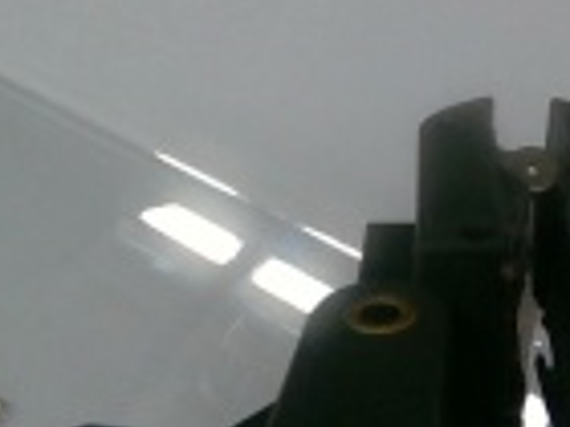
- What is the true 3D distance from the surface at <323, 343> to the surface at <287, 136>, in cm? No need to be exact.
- Best guess: 11cm.
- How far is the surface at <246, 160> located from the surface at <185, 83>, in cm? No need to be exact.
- Roughly 3cm in a straight line.
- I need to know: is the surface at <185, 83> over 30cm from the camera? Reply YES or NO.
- NO.
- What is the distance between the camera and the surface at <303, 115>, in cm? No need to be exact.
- 19cm from the camera.
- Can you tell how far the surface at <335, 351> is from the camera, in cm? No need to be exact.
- 7cm, roughly.
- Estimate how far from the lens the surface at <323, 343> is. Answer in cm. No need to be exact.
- Close to 7cm.
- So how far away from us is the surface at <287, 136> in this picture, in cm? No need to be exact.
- Maybe 18cm.
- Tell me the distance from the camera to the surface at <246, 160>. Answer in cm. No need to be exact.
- I'd estimate 18cm.
